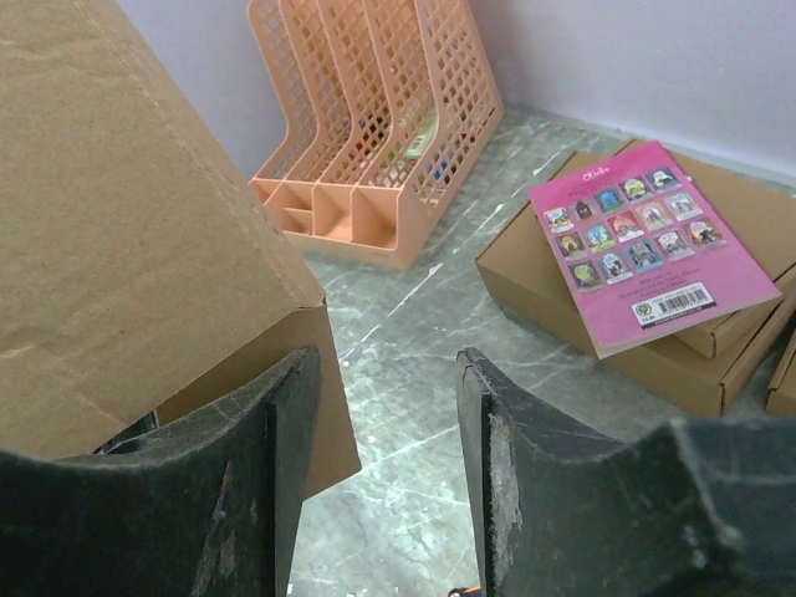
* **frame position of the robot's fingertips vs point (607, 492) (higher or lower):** higher
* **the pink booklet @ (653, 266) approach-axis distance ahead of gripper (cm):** 18.2
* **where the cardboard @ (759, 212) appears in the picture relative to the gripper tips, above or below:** above
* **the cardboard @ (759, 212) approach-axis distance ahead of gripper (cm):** 21.3
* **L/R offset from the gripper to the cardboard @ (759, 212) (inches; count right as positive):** 11.1
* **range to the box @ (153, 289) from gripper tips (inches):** 2.7
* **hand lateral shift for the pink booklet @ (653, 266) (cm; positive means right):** 19.9
